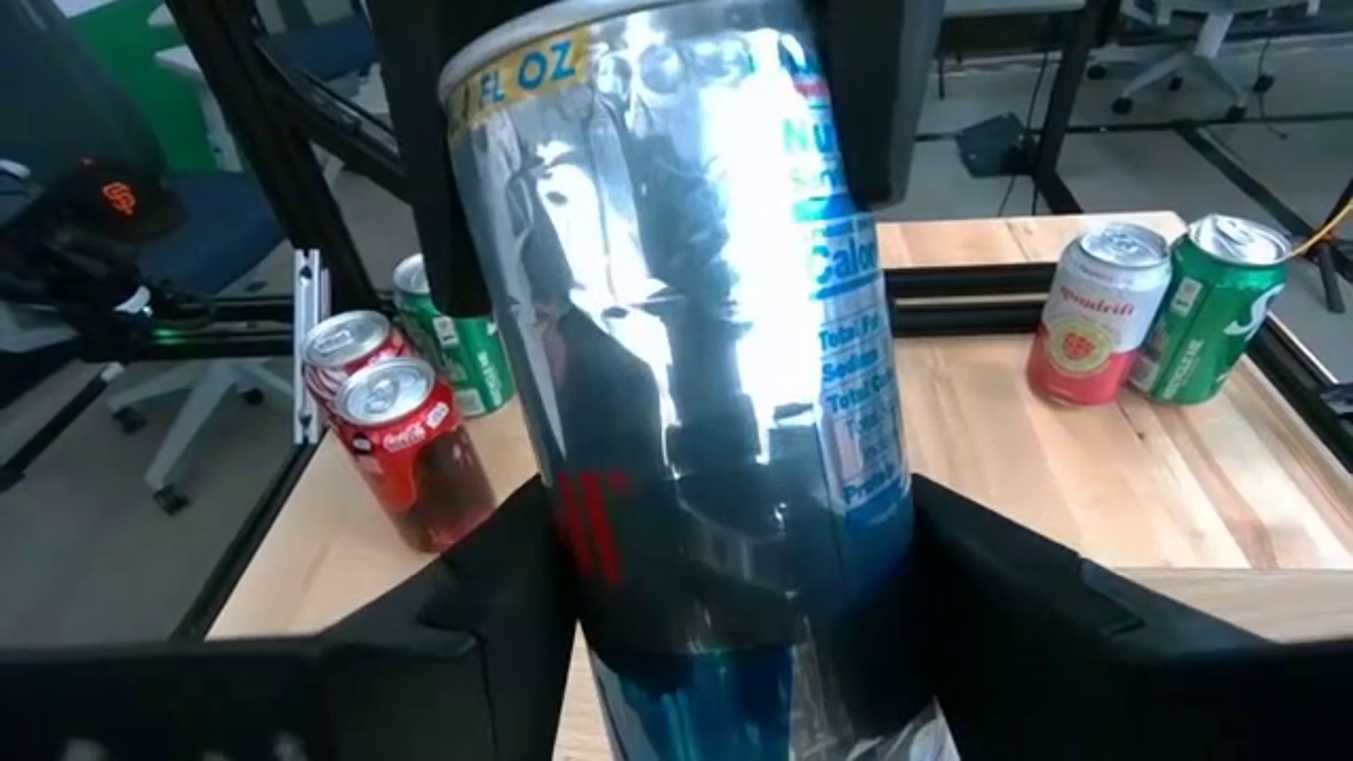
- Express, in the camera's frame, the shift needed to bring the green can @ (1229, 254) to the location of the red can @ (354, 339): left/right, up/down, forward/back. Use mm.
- left by 552 millimetres, down by 54 millimetres, back by 0 millimetres
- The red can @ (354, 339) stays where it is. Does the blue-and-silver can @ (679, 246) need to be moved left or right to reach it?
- left
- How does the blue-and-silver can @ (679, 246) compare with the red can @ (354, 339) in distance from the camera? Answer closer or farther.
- closer
